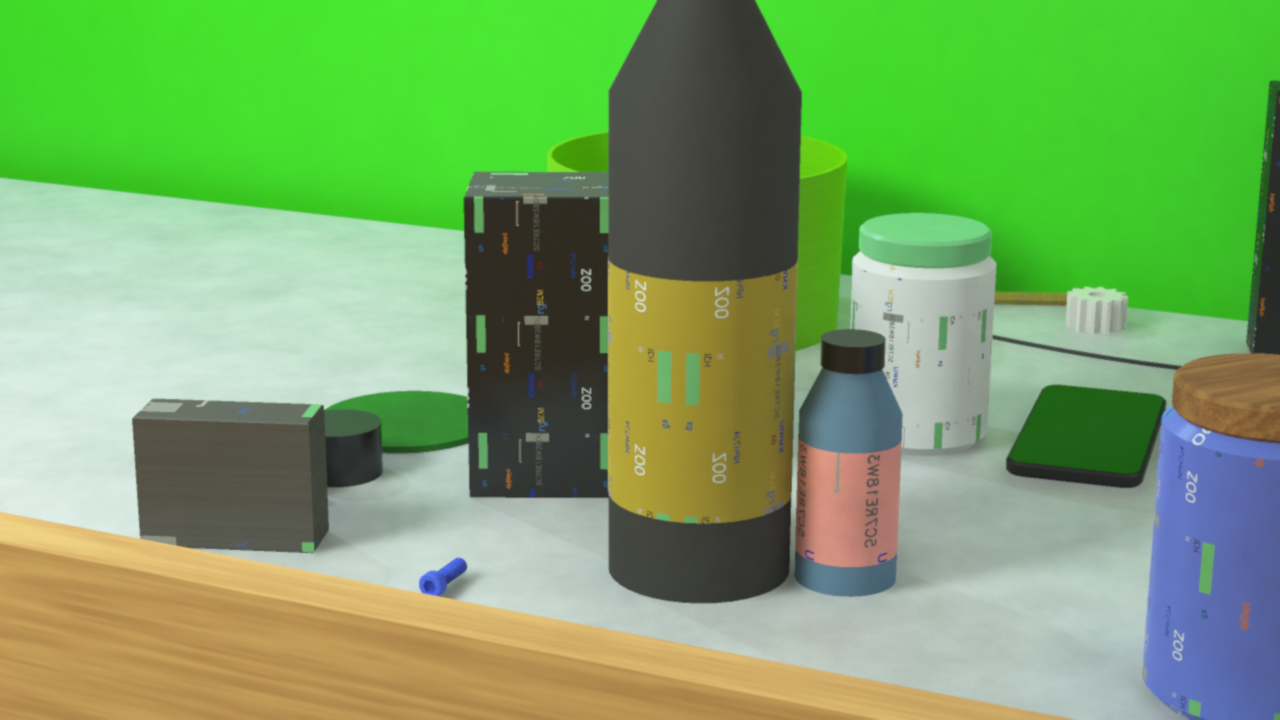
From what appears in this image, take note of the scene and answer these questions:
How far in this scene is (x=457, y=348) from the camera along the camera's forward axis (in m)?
1.400

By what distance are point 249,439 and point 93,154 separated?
0.918 m

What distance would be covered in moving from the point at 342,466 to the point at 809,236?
38.0 centimetres

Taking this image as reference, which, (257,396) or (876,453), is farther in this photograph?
(257,396)

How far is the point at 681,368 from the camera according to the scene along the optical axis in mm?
970

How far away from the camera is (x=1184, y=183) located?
4.902 ft

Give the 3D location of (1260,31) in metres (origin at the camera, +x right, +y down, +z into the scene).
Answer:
(0.417, -0.221, 1.446)

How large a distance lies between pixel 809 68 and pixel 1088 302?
0.290m

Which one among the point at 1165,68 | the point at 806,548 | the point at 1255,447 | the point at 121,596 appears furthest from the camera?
the point at 1165,68

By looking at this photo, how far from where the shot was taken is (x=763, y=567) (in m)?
1.009

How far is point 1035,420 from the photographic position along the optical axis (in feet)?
4.058

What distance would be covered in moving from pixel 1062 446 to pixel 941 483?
0.082 m

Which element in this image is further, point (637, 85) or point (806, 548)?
point (806, 548)

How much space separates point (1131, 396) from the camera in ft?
4.203

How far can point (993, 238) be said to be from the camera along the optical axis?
156.3cm

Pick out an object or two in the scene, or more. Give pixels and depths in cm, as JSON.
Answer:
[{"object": "gear", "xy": [1096, 310], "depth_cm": 143.4}, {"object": "bottle", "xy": [848, 470], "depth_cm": 99.2}]

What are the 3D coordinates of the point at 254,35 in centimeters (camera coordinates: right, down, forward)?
(-32.0, -26.9, 178.5)

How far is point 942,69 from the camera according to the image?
1.545 metres
